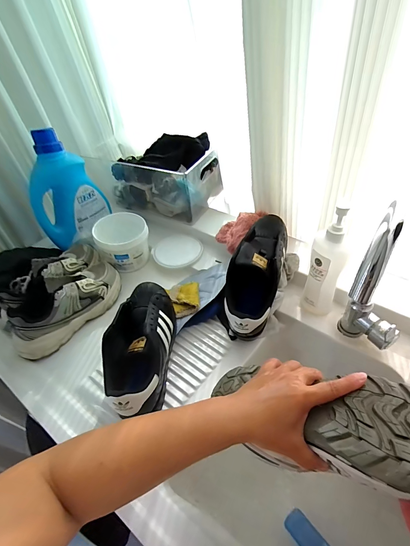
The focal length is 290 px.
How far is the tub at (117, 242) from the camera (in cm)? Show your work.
Edge pixels: (120, 211), (120, 272)
Actual size across the line of sight ≈ 14.6 cm
Size in pixels = 272 - 211 = 61 px
Depth = focal length * actual size / size in pixels = 290 * 14.6 / 61 = 69.4 cm
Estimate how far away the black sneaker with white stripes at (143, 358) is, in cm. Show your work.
Edge pixels: (148, 282), (124, 418)
Actual size across the line of sight ≈ 24.6 cm
Size in pixels = sqrt((148 - 124)^2 + (418 - 282)^2) = 138 px
Depth = focal length * actual size / size in pixels = 290 * 24.6 / 138 = 51.7 cm
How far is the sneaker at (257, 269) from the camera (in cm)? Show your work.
Edge pixels: (269, 214), (238, 338)
Actual size across the line of sight ≈ 24.7 cm
Size in pixels = sqrt((269 - 238)^2 + (338 - 214)^2) = 128 px
Depth = focal length * actual size / size in pixels = 290 * 24.7 / 128 = 56.0 cm
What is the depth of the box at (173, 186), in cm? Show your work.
Edge pixels: (115, 196), (222, 183)
Actual size across the line of sight ≈ 28.4 cm
Size in pixels = sqrt((222 - 115)^2 + (196 - 183)^2) = 108 px
Depth = focal length * actual size / size in pixels = 290 * 28.4 / 108 = 76.3 cm
